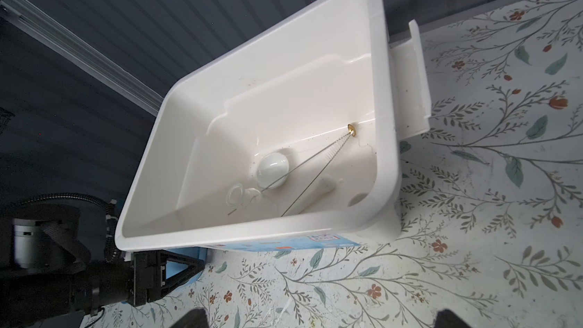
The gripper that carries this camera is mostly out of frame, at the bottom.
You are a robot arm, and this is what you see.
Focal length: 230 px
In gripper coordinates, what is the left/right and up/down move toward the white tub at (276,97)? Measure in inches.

Left 2 inches; up 2 inches

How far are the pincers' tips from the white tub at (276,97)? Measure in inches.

12 inches

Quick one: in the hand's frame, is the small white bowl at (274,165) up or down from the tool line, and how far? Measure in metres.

Down 0.06 metres

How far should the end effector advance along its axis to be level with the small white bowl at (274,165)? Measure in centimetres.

32 centimetres

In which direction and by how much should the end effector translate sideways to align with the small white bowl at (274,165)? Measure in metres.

Left 0.08 metres

